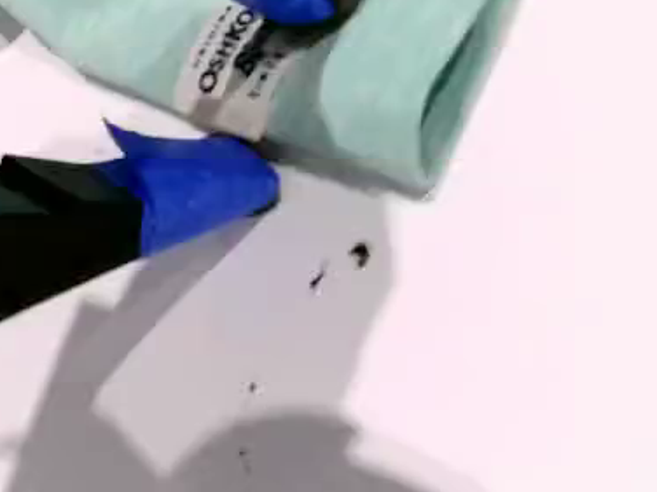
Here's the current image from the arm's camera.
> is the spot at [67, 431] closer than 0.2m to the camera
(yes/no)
yes
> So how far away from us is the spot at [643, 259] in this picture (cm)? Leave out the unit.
8.8
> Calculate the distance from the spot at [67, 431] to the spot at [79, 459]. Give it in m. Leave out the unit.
0.006
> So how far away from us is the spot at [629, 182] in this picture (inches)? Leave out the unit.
3.6
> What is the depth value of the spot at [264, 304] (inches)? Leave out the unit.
4.4
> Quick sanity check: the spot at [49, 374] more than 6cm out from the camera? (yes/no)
yes
